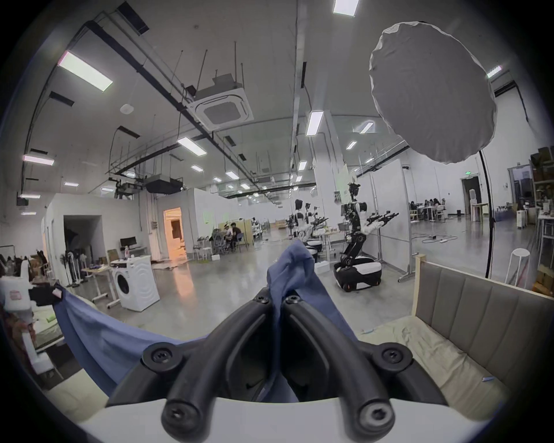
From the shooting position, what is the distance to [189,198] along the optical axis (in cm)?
674.5

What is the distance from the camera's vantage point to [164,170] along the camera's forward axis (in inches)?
256.01

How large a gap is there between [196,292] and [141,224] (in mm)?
5997

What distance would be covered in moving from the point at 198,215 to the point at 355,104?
8.165 metres

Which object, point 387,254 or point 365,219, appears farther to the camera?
point 387,254

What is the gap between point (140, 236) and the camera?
6092 mm

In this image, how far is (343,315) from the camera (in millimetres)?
1595

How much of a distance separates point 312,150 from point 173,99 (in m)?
5.137

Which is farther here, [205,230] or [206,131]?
[205,230]

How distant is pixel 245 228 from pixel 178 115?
17.901ft

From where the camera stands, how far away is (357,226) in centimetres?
219.9

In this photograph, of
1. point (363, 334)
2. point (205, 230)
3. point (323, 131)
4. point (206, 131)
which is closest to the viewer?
point (363, 334)

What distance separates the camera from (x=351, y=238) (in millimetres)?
2252

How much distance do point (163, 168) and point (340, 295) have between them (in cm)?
854.9

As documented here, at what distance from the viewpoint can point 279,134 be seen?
6.832m

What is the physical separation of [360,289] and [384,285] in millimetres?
390

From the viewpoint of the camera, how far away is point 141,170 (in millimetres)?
5754

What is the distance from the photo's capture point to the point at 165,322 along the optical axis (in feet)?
5.401

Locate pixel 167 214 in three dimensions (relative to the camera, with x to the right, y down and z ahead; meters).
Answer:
(-5.405, -0.377, 6.974)

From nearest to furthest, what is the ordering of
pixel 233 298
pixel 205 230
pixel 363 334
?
pixel 363 334 → pixel 233 298 → pixel 205 230

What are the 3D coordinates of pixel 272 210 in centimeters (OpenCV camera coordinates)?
(-22.2, -55.9, 784.2)

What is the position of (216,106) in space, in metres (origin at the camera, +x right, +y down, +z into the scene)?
(-1.085, -2.067, 2.342)

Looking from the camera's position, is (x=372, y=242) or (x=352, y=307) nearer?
(x=352, y=307)
